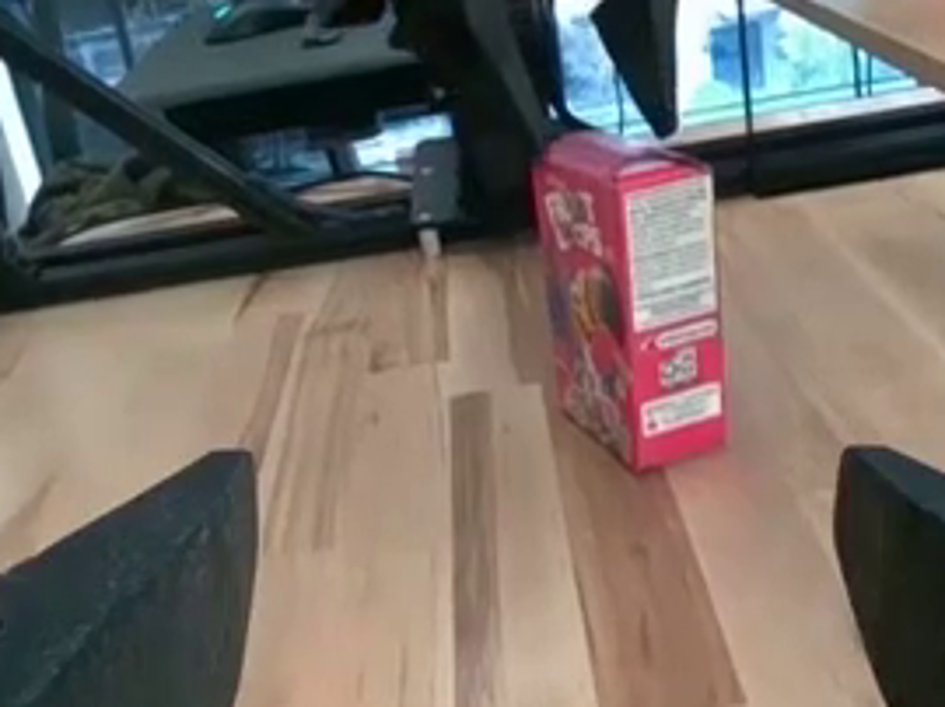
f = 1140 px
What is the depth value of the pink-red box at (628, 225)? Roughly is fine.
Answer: ~42 cm
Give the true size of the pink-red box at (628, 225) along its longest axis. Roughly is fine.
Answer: ~13 cm
